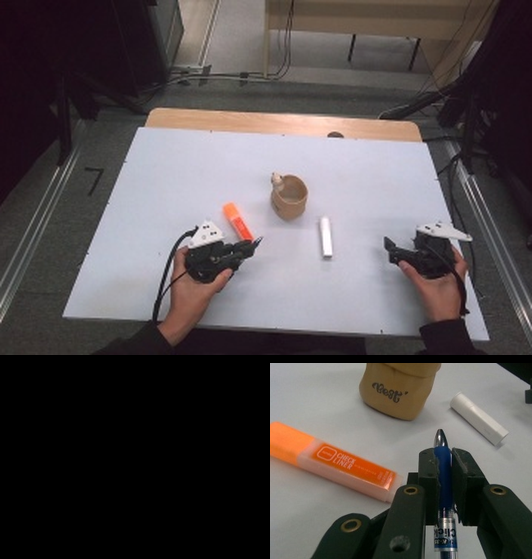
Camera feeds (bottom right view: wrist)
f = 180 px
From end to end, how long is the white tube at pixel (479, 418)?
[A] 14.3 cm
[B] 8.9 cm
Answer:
B
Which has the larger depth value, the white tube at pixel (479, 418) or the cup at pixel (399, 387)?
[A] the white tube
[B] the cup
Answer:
A
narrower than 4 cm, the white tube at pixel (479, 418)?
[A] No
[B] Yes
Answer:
B
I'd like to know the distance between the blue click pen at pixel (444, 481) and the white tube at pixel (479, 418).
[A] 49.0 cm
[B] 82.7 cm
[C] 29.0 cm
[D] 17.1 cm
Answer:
D
